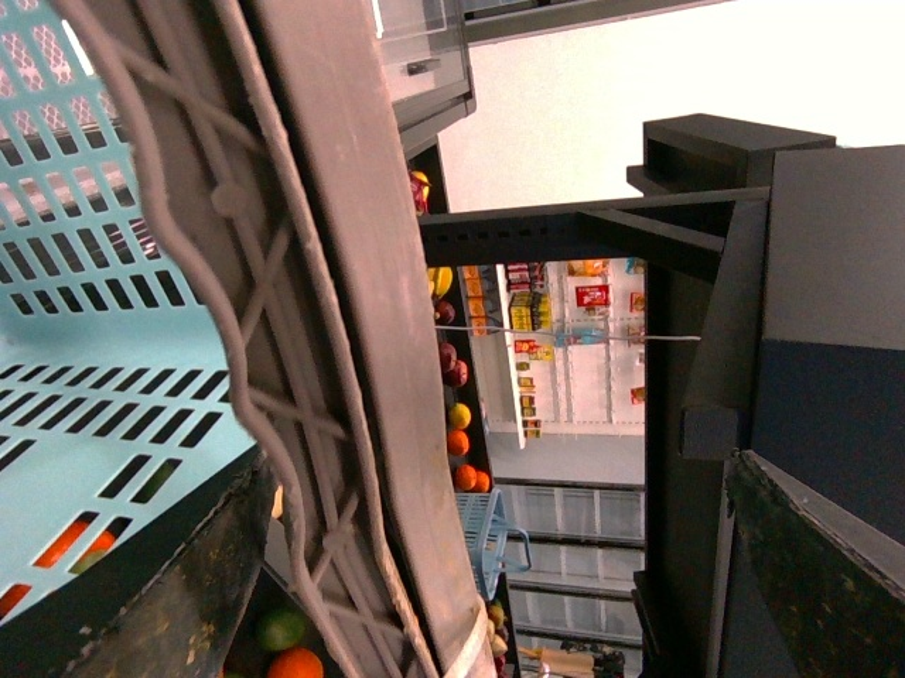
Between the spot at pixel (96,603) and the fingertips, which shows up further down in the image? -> In the image, the spot at pixel (96,603) appears further down.
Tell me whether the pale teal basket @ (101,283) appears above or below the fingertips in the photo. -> The pale teal basket @ (101,283) appears above the fingertips in the photo.
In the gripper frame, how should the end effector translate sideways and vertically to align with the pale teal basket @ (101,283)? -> In the gripper's frame, pointing the fingers straight at the pale teal basket @ (101,283) calls for a shift of 19.3 centimeters left and 5.0 centimeters down.
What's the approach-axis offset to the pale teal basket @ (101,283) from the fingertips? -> Counting only the direction the gripper points, the pale teal basket @ (101,283) is ahead of the jaw tips by 19.3 centimeters.
